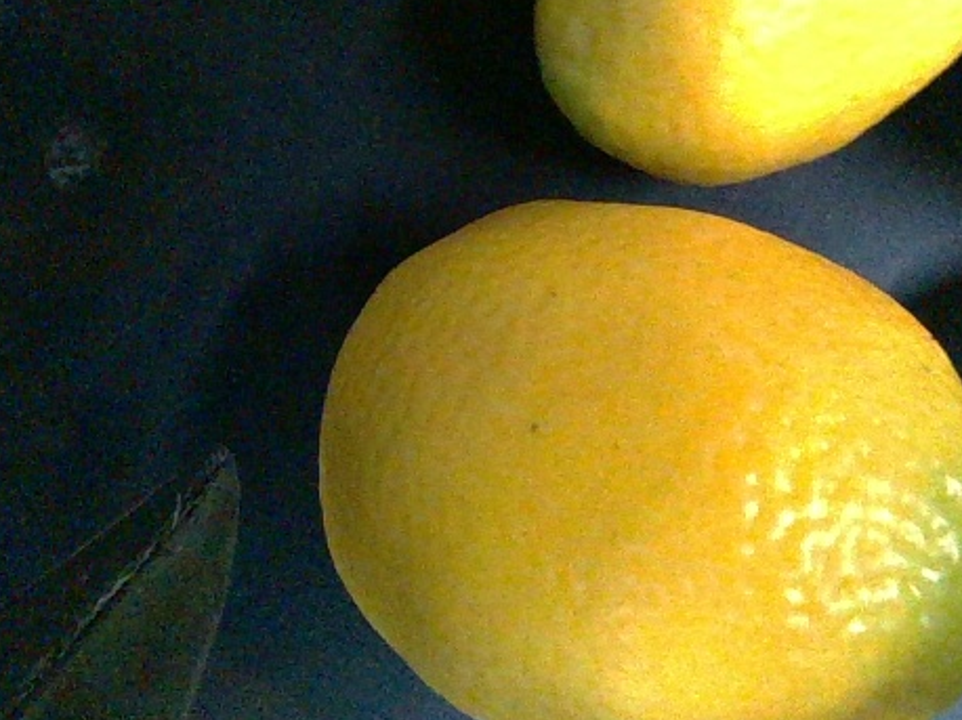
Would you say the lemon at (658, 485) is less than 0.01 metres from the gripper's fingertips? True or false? False.
